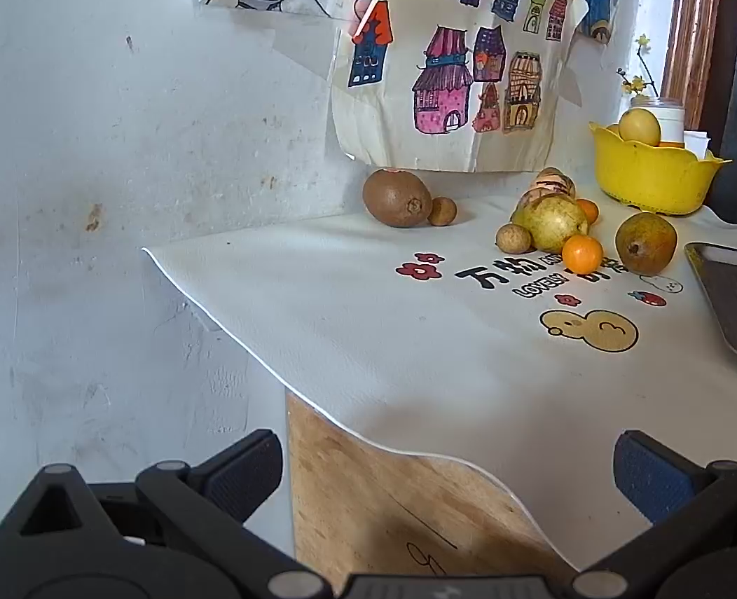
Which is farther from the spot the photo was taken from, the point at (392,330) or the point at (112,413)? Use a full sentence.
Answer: When the point at (392,330) and the point at (112,413) are compared by camera distance, the farther is the point at (112,413).
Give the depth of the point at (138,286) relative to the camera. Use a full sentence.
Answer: The distance from the camera to the point at (138,286) comes out to 36.9 centimetres.
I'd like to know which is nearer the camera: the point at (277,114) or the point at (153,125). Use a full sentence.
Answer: Comparing the point at (277,114) with the point at (153,125), the nearer to the camera is the point at (153,125).
